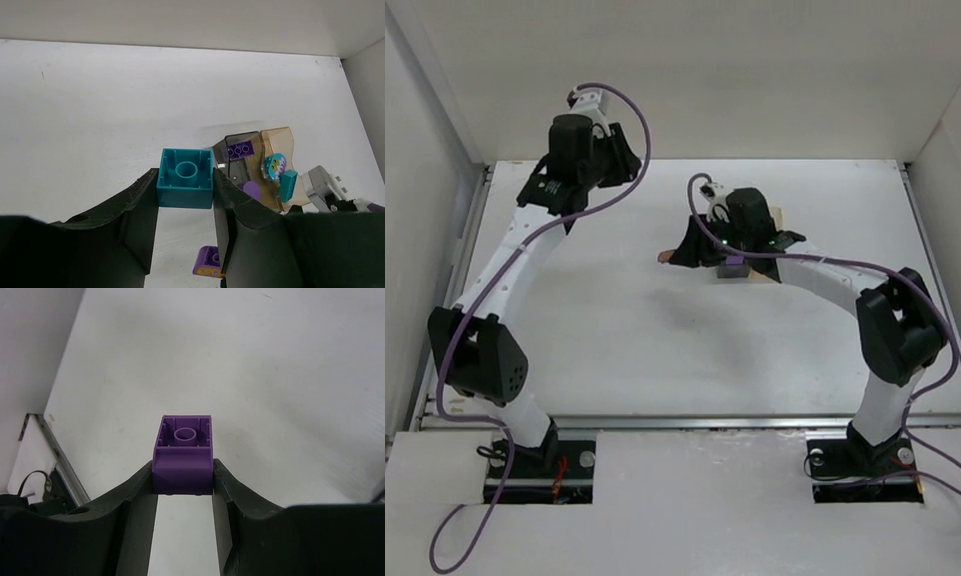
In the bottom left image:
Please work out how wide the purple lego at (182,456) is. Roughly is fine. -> About 3 cm across.
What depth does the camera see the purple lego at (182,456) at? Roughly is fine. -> 13 cm.
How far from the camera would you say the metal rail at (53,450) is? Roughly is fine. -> I'd say 54 cm.
